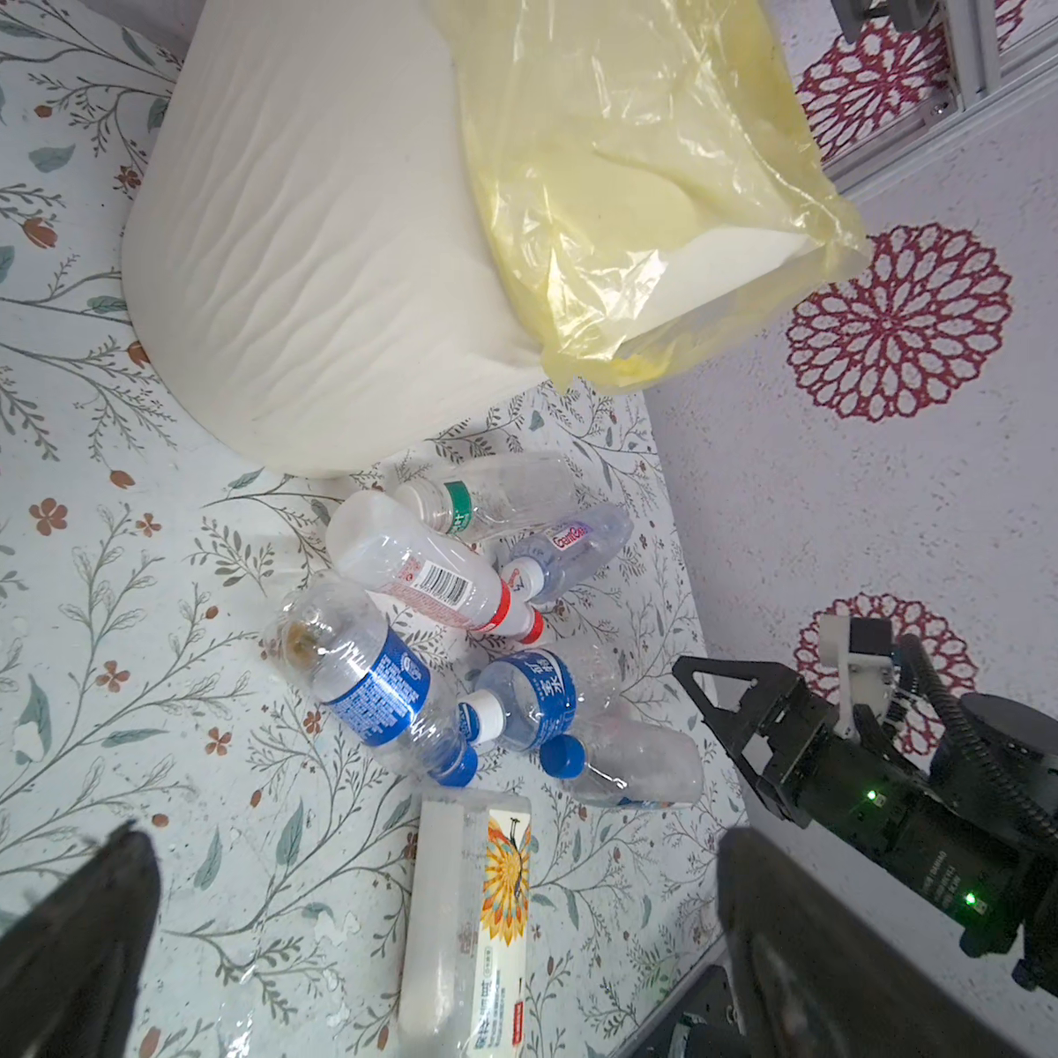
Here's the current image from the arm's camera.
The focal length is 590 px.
Query: Facing the lens head-on, would the blue-labelled bottle near (339, 651) be off to your right or left?
[a] left
[b] right
Result: [b]
Query: If a hook dragged the blue-labelled bottle near (339, 651) horizontally until it lined up with the picture's centre, would it move right or left?
[a] right
[b] left
Result: [a]
